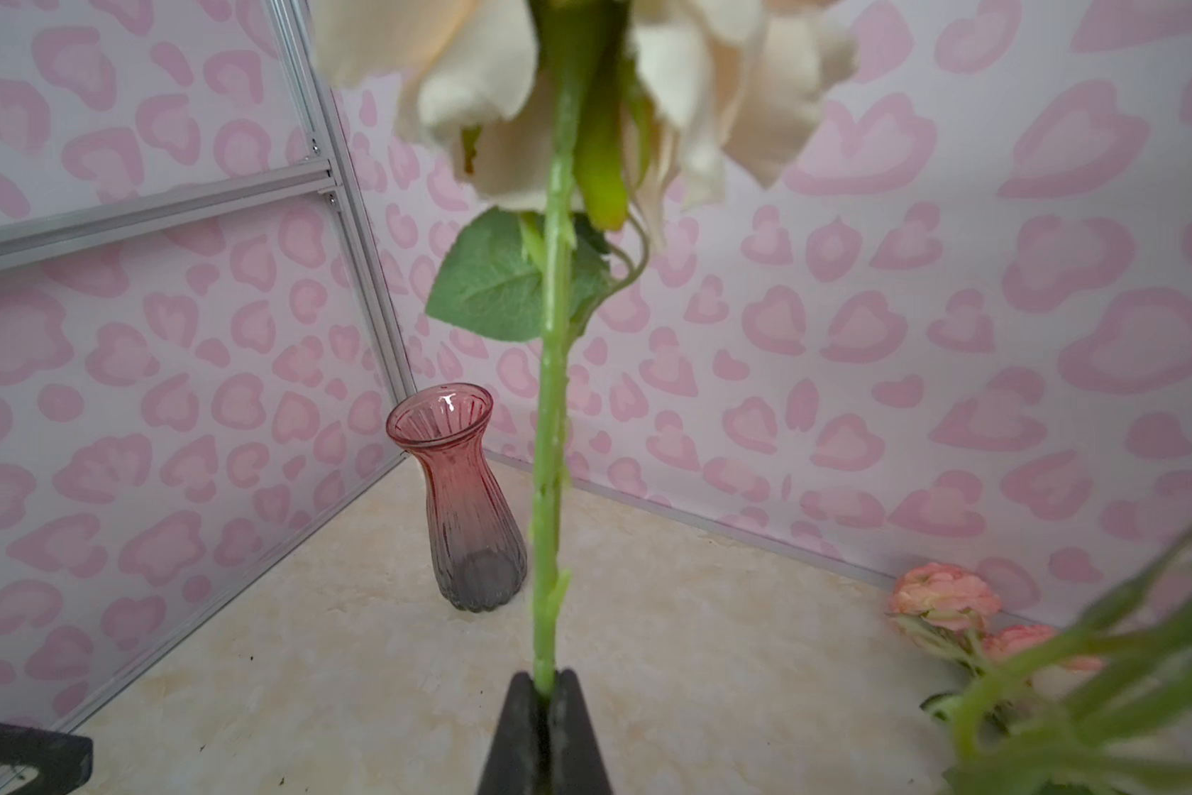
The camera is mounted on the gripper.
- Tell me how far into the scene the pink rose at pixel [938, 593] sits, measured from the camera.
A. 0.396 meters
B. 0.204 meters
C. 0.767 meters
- A
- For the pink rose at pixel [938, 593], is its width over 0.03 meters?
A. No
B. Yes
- B
